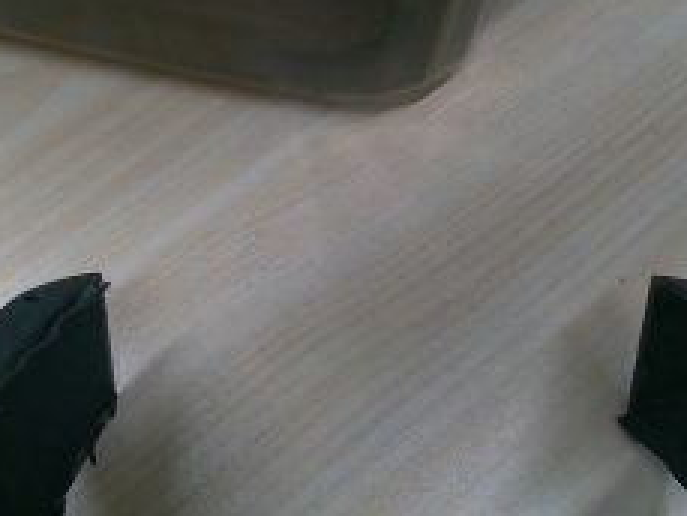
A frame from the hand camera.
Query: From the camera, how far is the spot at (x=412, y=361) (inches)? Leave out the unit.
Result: 4.2
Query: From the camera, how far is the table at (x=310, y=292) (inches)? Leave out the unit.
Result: 4.4
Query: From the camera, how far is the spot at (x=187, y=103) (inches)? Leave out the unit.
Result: 5.3
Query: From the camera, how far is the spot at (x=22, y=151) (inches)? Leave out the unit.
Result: 5.0
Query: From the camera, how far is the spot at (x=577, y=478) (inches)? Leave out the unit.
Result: 3.9
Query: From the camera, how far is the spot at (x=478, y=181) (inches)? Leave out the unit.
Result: 4.9
